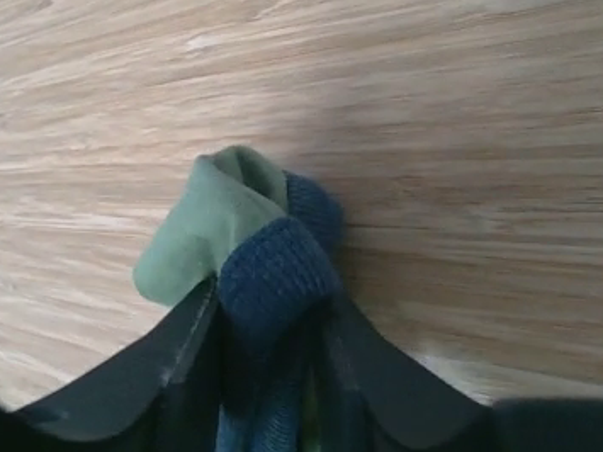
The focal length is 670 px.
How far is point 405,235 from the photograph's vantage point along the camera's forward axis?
5.74 inches

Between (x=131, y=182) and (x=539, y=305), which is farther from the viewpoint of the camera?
(x=131, y=182)

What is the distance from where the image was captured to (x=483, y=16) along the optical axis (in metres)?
0.126

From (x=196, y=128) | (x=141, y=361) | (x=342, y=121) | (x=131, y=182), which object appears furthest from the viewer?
(x=131, y=182)

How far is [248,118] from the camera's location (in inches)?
6.70

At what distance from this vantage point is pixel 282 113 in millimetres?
163

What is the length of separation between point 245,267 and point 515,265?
0.172 ft

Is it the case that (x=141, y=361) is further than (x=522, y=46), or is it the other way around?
(x=522, y=46)

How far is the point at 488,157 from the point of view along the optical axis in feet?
0.428

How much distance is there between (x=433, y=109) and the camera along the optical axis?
0.447 feet

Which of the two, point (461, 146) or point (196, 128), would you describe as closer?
point (461, 146)

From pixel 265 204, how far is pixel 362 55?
1.59 inches

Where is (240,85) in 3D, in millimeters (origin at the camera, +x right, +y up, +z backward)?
(-16, 36, -170)

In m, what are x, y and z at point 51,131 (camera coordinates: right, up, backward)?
(-0.089, 0.034, -0.234)

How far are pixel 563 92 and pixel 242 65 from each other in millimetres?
81

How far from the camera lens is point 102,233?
22.3 centimetres

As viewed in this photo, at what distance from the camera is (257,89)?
0.167 metres

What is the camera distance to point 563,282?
125 millimetres

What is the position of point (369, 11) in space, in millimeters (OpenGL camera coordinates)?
(15, 46, -142)

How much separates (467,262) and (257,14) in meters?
0.079

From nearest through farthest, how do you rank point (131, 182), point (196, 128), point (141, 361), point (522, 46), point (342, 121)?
1. point (141, 361)
2. point (522, 46)
3. point (342, 121)
4. point (196, 128)
5. point (131, 182)

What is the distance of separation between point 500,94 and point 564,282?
3.7 cm

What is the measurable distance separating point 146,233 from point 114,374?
12.3cm
